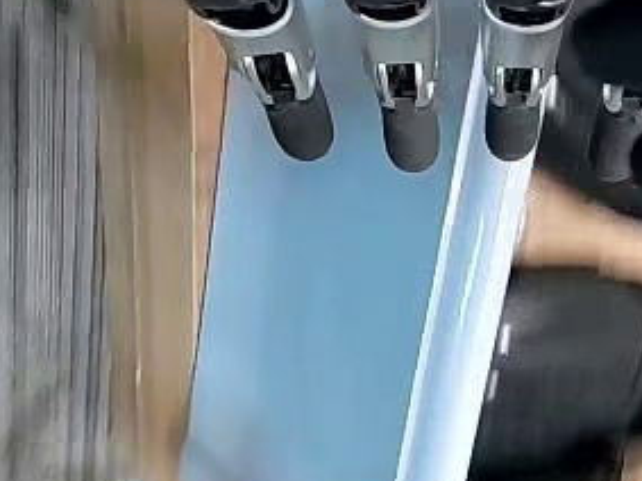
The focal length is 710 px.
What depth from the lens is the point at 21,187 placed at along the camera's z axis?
1.788 feet

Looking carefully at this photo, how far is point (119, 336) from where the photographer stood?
0.602 m

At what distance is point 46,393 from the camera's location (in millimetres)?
587

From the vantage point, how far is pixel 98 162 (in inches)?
22.23

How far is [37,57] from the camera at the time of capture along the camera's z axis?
20.86 inches

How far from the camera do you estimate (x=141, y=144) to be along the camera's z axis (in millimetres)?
540

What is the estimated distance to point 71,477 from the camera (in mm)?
614

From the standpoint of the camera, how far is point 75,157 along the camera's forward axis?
0.557m

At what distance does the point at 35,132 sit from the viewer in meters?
0.540
